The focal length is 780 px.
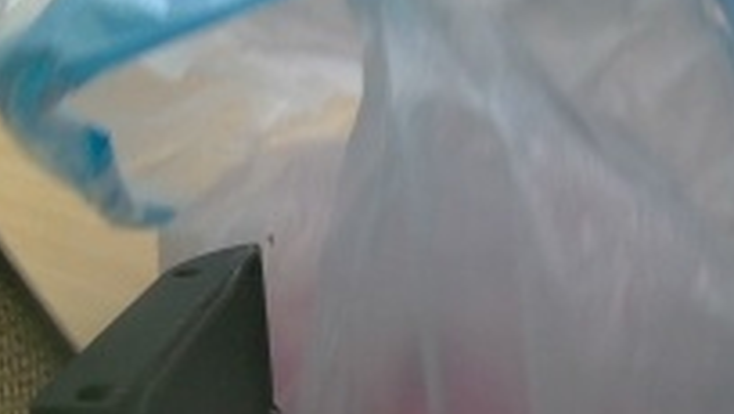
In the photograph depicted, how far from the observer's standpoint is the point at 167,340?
0.079 m

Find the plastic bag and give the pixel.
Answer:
(559, 351)

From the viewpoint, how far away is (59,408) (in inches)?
2.66

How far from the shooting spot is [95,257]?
0.434 m

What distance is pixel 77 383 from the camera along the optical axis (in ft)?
0.235

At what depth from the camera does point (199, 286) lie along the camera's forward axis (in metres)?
0.092
